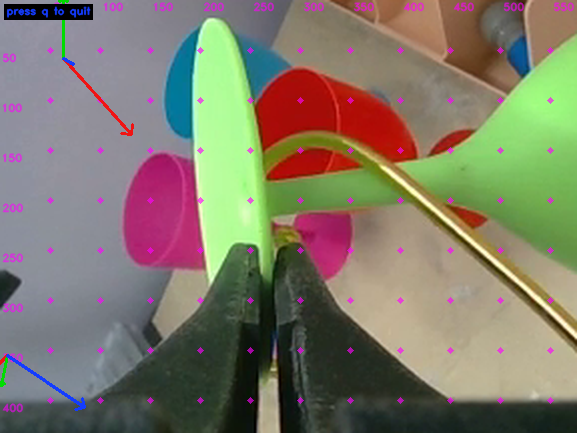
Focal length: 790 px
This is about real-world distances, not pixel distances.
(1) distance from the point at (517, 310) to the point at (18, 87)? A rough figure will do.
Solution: approximately 467 mm
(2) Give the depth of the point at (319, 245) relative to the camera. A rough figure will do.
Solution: approximately 640 mm
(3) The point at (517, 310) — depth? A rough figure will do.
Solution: approximately 514 mm
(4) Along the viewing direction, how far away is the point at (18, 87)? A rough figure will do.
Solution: approximately 699 mm
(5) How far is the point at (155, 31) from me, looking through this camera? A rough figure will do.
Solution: approximately 742 mm
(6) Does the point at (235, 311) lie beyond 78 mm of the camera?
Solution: yes
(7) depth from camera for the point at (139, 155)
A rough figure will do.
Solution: approximately 800 mm
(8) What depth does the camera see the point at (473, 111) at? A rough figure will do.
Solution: approximately 562 mm
